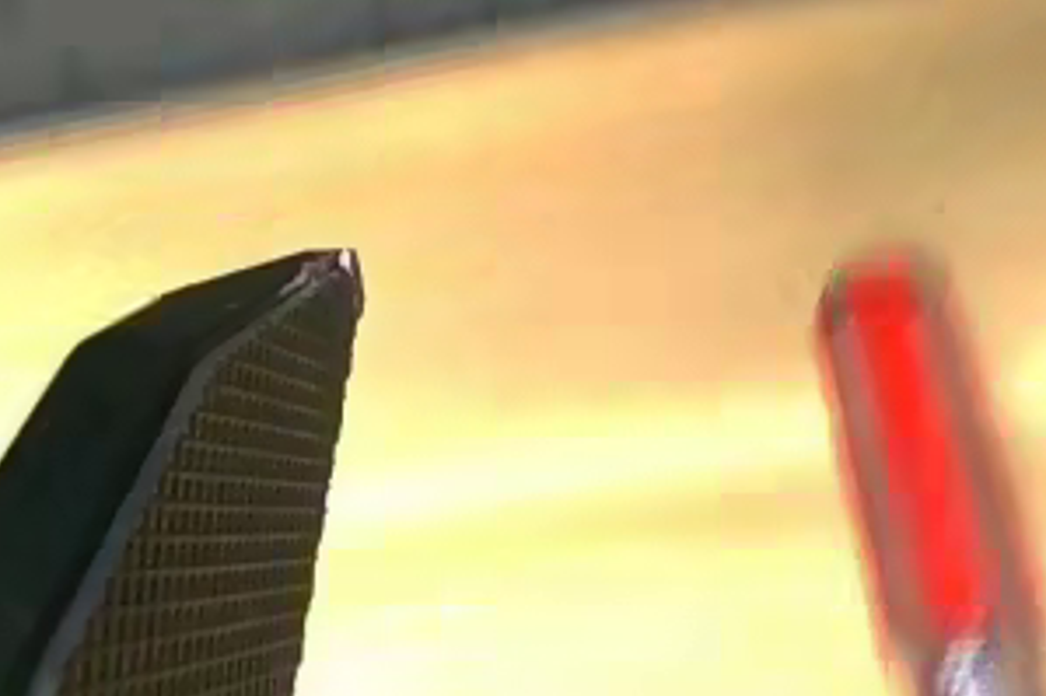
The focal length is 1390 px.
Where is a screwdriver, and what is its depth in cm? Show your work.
Pixel: (918, 456)
Endpoints: (881, 648), (1040, 608)
Size in pixels = √((1040 - 881)² + (648 - 608)²) = 164 px
Physical size ≈ 2.7 cm
Distance from the camera = focal length × physical size / size in pixels = 1390 × 2.7 / 164 = 22.9 cm
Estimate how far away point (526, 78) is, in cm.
31.3
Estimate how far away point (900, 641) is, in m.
0.212
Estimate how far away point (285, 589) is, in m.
0.087
